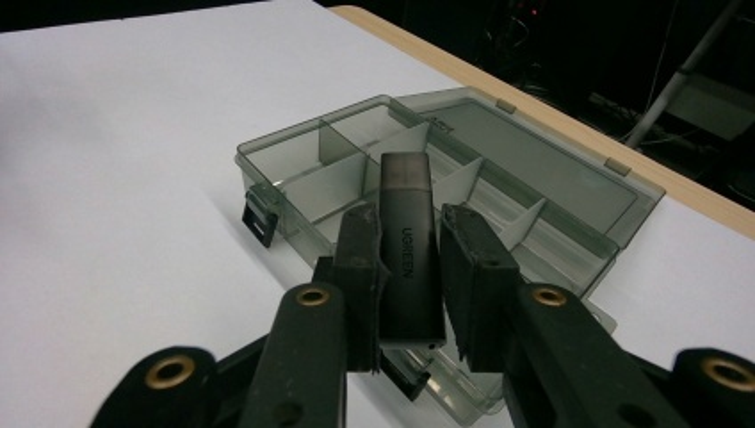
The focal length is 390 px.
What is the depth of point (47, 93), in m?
0.316
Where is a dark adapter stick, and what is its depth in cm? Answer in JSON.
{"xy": [412, 325], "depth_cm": 8.3}
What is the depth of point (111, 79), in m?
0.344
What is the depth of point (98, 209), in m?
0.240
